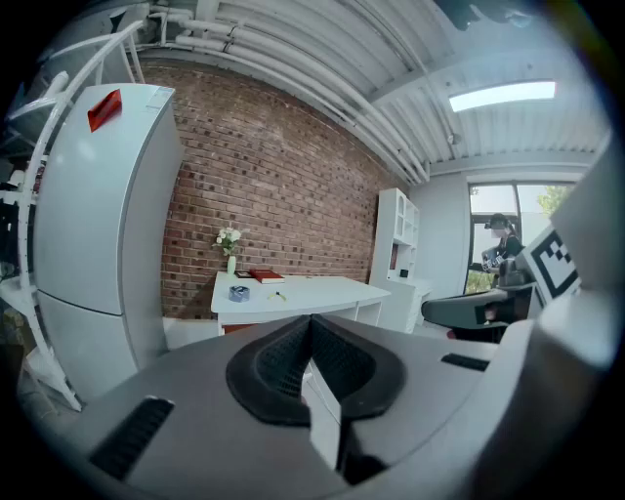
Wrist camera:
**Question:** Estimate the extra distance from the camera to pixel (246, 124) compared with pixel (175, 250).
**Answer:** 0.5 ft

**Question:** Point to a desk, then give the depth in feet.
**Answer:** (294, 290), 2.8 ft

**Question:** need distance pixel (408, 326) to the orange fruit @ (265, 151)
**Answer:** not visible

